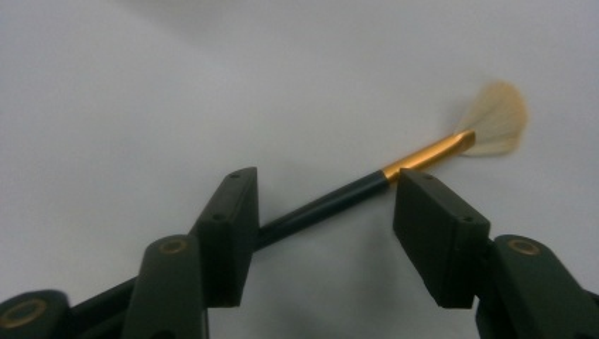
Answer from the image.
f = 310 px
**Find the depth of the fan brush at <431, 151>. Use millimeters. Leave out the unit.**
113

**Need depth of pixel <117, 100> from the camera. Use millimeters. Leave out the unit.**
122

**Determine the distance from the fan brush at <431, 151> to pixel <274, 273>. Use millimeters. Leave out the unit.**
74

**How far off is pixel <317, 302> from whoever took this picture in millimeters? Leave out the unit.**
113

**What is the true 3D distance from pixel <44, 21> to pixel <384, 106> in millimeters? Leave out the unit.**
142

**If I drew a straight line from pixel <81, 67> to pixel <317, 302>, how long would it be in millimeters? Leave out the unit.**
132

